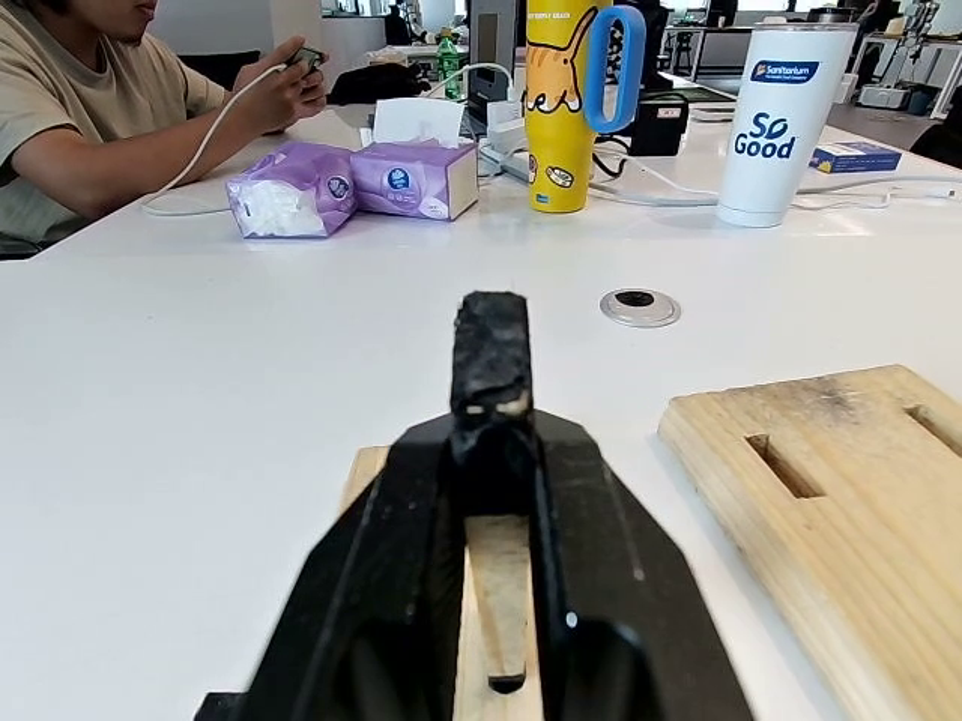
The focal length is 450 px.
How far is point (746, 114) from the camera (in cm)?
43.3
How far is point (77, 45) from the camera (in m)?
0.70
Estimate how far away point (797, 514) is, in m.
0.17
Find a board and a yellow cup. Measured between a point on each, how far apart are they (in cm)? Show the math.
Board: pixel (489, 652), depth ≈ 11.2 cm
Yellow cup: pixel (568, 30), depth ≈ 42.5 cm
Difference in the image plane ≈ 40.9 cm
Depth difference = 42.5 − 11.2 = 31.3 cm
Straight-line distance = √(difference in the image plane² + depth difference²) = √(40.9² + 31.3²) = 51.5 cm
